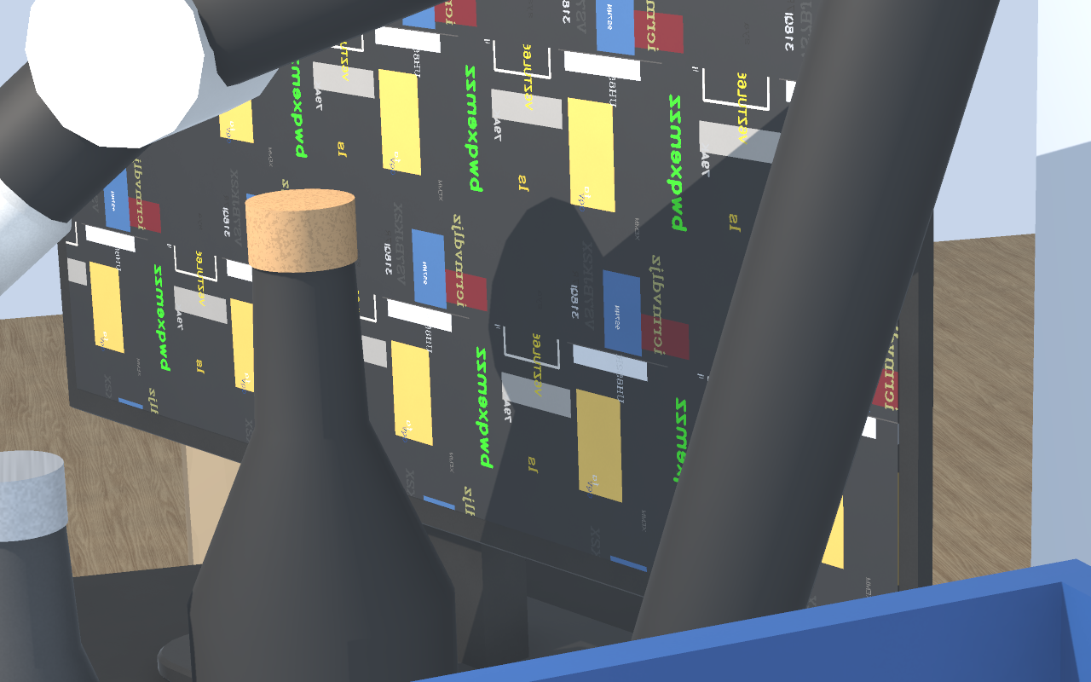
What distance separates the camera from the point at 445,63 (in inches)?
45.22

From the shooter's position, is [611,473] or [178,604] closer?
[611,473]

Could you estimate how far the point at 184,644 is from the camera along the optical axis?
1.27m

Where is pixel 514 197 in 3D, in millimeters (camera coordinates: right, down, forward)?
(-13, -58, 1132)

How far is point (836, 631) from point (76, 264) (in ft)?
2.60

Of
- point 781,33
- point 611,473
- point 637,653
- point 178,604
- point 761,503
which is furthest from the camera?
point 178,604

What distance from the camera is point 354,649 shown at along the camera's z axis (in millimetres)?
764

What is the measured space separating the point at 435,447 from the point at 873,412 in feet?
0.84

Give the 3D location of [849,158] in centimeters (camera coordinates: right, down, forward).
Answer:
(8.9, -5.3, 82.5)

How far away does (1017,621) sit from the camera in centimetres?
68.8

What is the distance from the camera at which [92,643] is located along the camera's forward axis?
4.271ft

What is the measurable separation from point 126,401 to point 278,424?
62.4cm

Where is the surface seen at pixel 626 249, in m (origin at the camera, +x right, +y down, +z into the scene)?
(0.032, -0.036, 1.088)

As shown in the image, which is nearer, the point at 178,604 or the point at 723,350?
the point at 723,350

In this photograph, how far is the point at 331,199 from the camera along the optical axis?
0.77 metres

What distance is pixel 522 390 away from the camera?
1.15 m

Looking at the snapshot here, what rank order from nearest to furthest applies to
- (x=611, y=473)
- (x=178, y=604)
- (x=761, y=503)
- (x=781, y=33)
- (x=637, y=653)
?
1. (x=637, y=653)
2. (x=761, y=503)
3. (x=781, y=33)
4. (x=611, y=473)
5. (x=178, y=604)

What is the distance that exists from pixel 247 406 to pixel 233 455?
0.03 metres

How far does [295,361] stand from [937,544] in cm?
300.5

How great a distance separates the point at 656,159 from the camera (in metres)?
1.07

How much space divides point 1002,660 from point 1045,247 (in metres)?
0.81

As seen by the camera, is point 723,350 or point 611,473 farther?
point 611,473

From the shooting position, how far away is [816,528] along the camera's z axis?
87.1 cm
